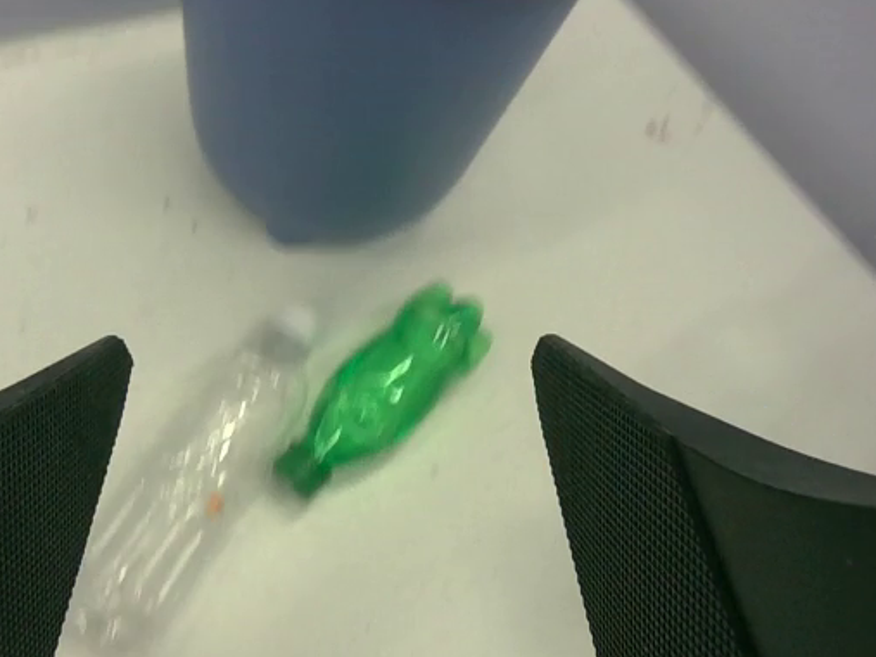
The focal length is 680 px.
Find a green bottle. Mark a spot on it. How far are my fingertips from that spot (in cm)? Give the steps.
Where the fingertips would meet: at (322, 386), depth ≈ 14.8 cm
Green bottle: at (386, 389), depth ≈ 39.3 cm
Ahead = object depth - fingertip depth = 39.3 - 14.8 = 24.5 cm
Right of the fingertips ≈ 2.3 cm
Down from the fingertips ≈ 4.2 cm
Total distance = √(ahead² + right² + down²) = √(24.5² + 2.3² + 4.2²) = 25.0 cm
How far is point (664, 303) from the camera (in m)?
0.533
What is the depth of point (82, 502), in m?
0.126
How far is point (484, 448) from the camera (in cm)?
44.1
